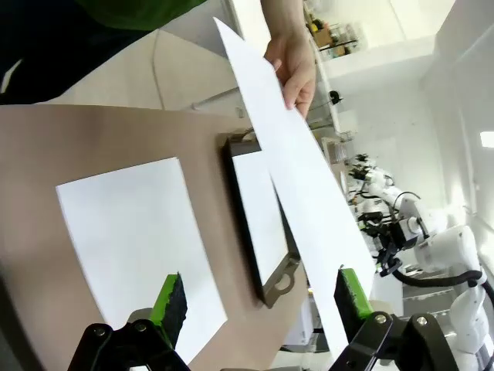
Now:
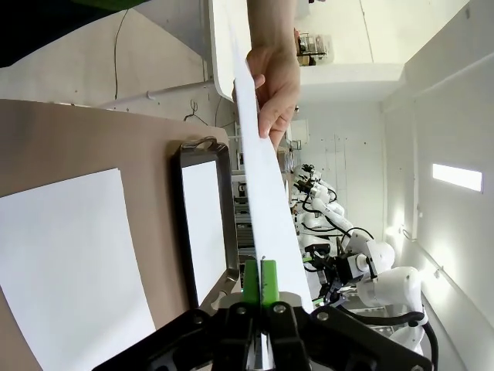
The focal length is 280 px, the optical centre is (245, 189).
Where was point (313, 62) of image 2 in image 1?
[348, 51]
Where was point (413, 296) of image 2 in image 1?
[468, 254]
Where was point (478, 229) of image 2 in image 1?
out of view
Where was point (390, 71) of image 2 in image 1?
[423, 45]
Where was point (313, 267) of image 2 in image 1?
[368, 236]
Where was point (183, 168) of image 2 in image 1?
[234, 157]
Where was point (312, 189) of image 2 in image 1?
[367, 175]
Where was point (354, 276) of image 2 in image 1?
[407, 238]
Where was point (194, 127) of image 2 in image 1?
[240, 122]
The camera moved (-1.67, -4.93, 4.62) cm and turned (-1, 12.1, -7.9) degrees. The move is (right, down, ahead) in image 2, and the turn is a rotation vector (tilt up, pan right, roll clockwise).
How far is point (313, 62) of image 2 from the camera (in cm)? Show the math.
Match in image 1: (348, 51)
Lens distortion: too large to triangulate
Depth ~ 389.1 cm
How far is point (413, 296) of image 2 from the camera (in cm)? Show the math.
Match in image 1: (468, 254)
Lens distortion: too large to triangulate
Depth ~ 56.1 cm
